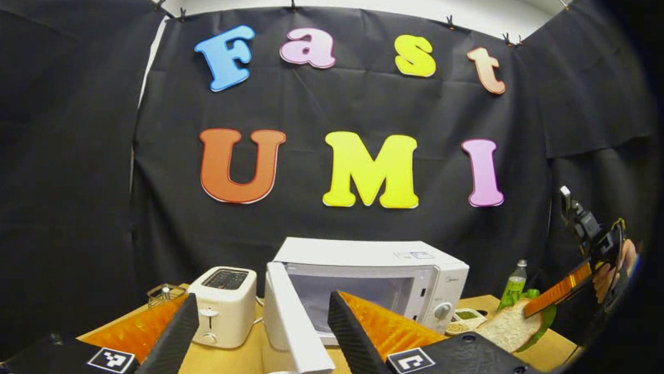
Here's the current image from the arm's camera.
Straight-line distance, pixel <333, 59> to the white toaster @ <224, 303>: 98.5 centimeters.
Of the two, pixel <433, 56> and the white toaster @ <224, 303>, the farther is pixel <433, 56>.
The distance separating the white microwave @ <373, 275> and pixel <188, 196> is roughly 69.8 centimeters.
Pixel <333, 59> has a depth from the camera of 93.5 centimeters.
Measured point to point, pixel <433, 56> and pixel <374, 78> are 33.4 centimeters apart.
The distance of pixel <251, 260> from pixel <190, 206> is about 30.4 centimeters.
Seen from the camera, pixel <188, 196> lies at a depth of 82.1 centimeters.
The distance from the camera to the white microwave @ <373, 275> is 45.2 centimeters.
